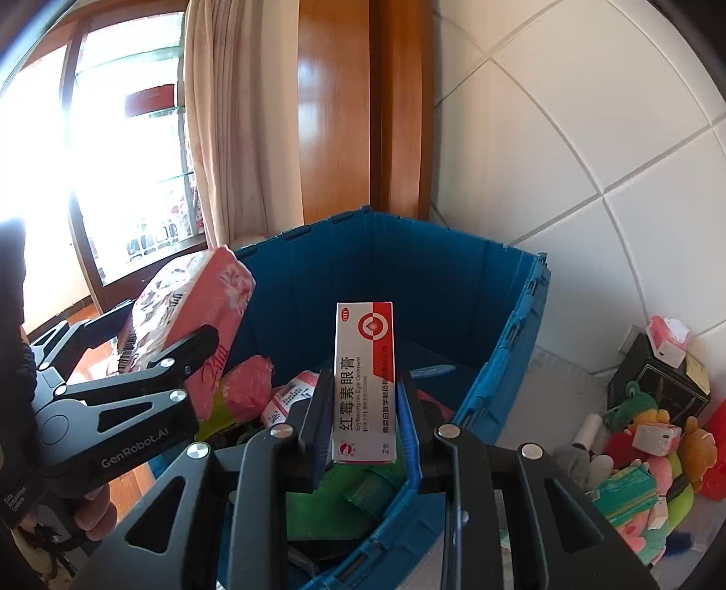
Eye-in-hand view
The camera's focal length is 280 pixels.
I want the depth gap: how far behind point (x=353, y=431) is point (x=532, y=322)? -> 15.5 centimeters
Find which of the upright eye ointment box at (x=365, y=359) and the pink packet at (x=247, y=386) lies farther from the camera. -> the pink packet
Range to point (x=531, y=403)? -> 49.8 centimeters
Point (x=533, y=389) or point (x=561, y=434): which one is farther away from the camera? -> point (x=533, y=389)
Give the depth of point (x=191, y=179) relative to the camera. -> 121.0 centimeters
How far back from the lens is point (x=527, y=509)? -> 4.6 centimeters
